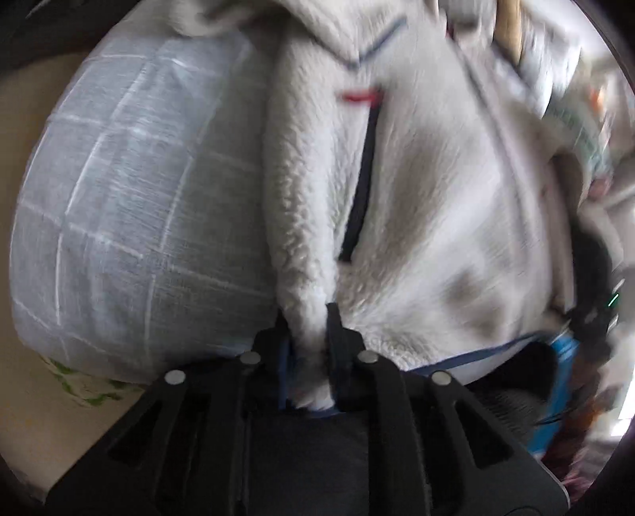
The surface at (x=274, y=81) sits 13cm from the camera.
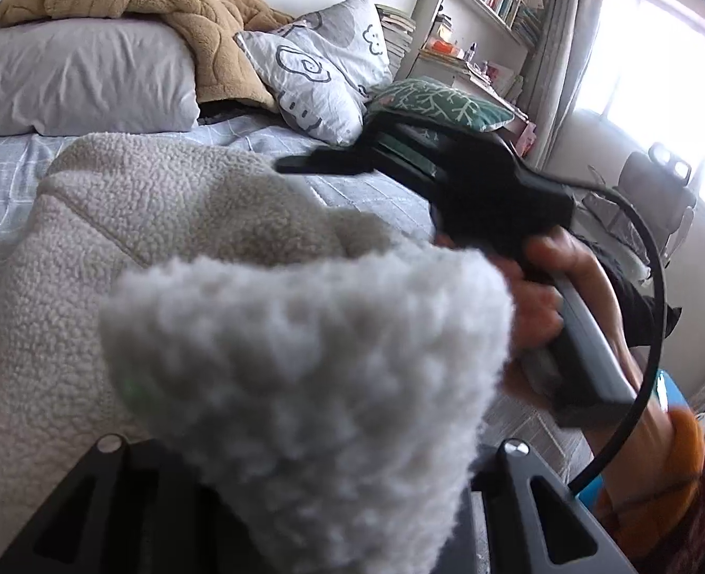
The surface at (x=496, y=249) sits 17cm from the camera.
